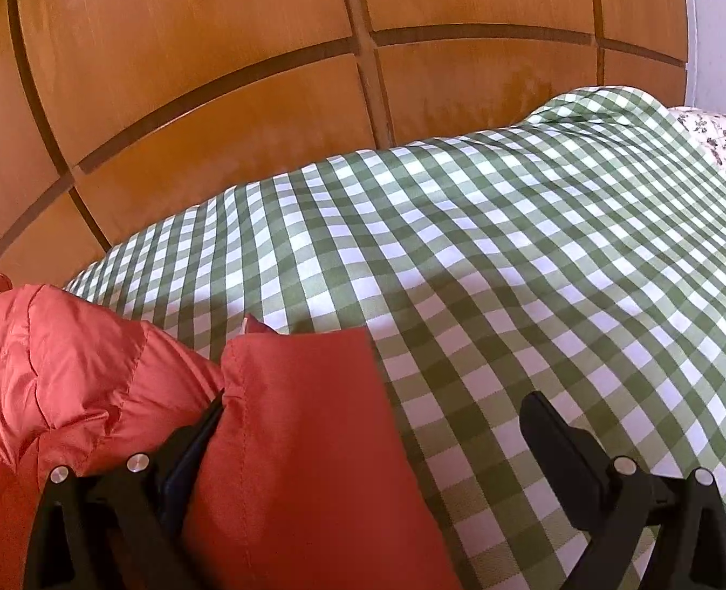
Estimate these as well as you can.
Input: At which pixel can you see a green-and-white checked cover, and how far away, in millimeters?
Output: 570,276, 189 mm
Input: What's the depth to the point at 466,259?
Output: 212 mm
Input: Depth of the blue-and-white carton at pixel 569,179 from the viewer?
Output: no blue-and-white carton in this image
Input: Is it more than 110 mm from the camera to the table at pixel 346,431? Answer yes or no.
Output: not in the image
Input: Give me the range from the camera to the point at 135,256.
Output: 315 mm
